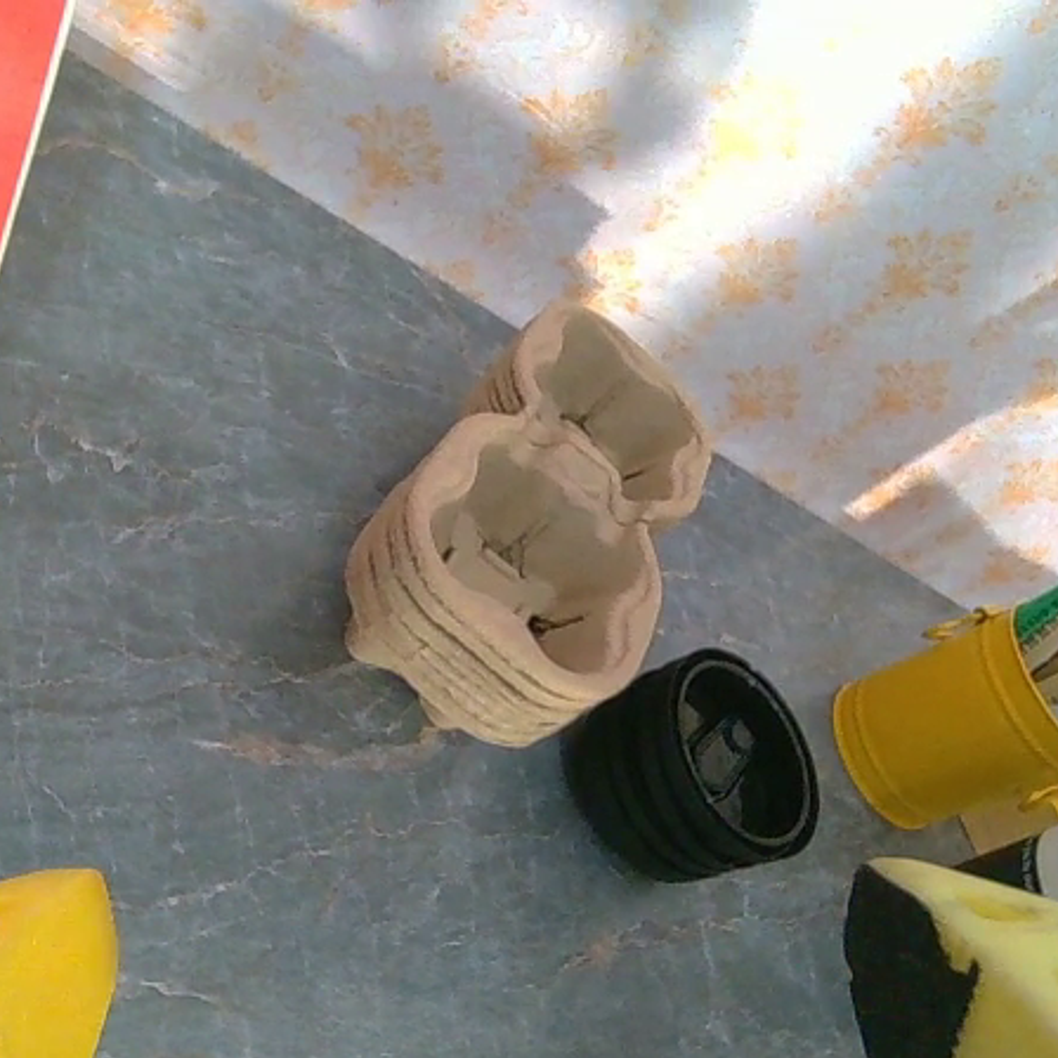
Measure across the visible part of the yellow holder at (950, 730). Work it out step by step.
Physical size ≈ 11.3 cm
Edges: (862, 792), (1038, 690)
Size in pixels = √((1038 − 862)² + (792 − 690)²) = 203 px
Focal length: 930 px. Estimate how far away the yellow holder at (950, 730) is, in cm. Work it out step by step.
Depth = focal length × physical size / size in pixels = 930 × 11.3 / 203 = 51.8 cm
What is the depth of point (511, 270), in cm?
55.9
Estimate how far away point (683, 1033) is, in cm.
38.1
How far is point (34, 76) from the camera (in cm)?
19.0
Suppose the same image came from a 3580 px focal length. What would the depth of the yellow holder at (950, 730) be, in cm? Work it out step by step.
Depth = focal length × physical size / size in pixels = 3580 × 11.3 / 203 = 199.3 cm
